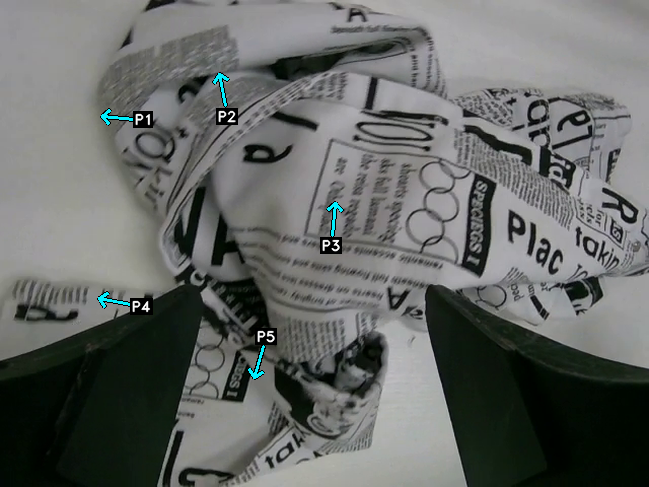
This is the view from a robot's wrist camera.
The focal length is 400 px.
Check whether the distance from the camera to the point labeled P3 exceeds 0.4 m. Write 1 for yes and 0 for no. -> 0
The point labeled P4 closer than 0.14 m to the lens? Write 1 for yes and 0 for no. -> 0
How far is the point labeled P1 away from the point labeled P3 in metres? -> 0.15
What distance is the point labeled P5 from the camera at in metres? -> 0.28
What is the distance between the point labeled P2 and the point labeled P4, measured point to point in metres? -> 0.15
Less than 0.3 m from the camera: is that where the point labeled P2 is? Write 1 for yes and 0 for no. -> 1
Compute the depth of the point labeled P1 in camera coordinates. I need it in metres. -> 0.23
